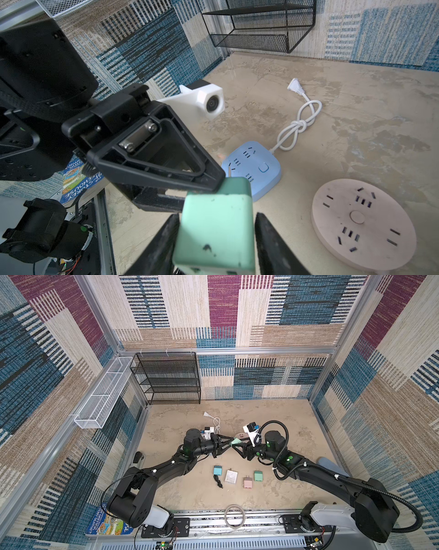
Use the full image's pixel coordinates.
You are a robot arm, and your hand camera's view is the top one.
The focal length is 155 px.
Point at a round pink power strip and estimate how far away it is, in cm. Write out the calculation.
Pixel: (363, 223)
Edges: (342, 261), (384, 191)
Span in the image = √((384 − 342)² + (261 − 191)²) = 82 px
Real span ≈ 10.2 cm
Depth = focal length × real span ÷ span in the image = 155 × 10.2 ÷ 82 = 19.3 cm
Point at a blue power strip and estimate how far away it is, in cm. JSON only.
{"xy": [254, 167], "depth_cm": 29.3}
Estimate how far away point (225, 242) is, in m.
0.078
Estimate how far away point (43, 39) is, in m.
0.117
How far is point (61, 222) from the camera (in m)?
0.322
